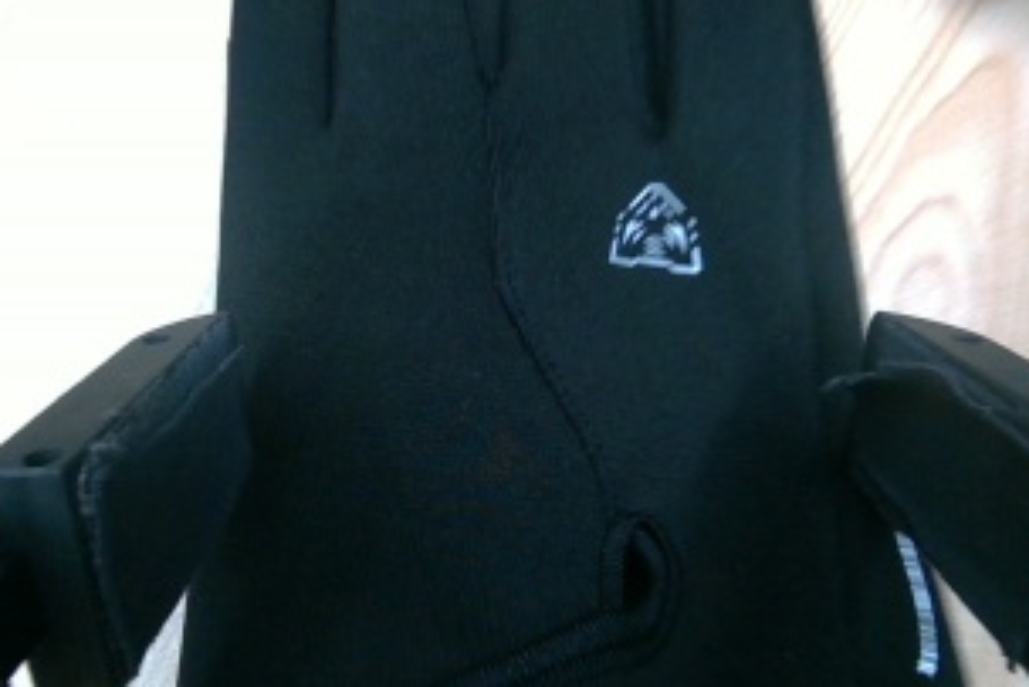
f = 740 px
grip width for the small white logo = 0.013 metres
